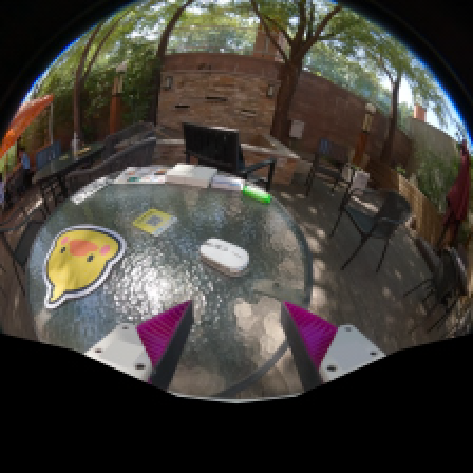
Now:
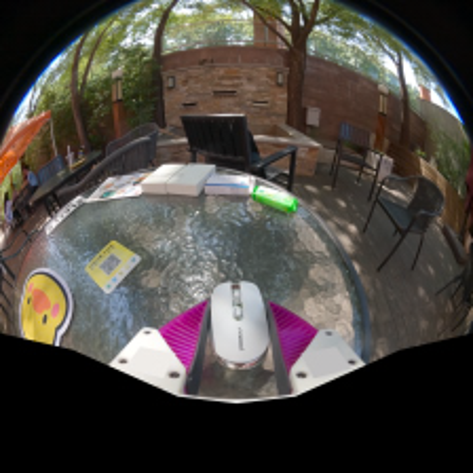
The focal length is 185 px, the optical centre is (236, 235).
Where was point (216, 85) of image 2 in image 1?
[210, 91]
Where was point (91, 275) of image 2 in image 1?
[140, 227]
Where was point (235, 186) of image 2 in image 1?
[231, 185]
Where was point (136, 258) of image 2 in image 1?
[173, 219]
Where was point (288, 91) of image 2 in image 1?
[276, 104]
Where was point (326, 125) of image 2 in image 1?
[308, 138]
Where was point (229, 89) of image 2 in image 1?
[221, 96]
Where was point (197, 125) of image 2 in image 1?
[196, 133]
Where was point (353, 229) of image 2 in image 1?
[321, 233]
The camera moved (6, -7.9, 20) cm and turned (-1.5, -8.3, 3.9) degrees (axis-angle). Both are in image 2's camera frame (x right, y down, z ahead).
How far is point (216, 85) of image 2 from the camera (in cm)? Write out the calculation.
Same point in image 1: (210, 91)
Lens distortion: too large to triangulate
Depth by eye ≈ 279.4 cm
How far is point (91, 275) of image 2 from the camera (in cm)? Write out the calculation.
Same point in image 1: (140, 227)
Lens distortion: too large to triangulate
Depth by eye ≈ 21.7 cm
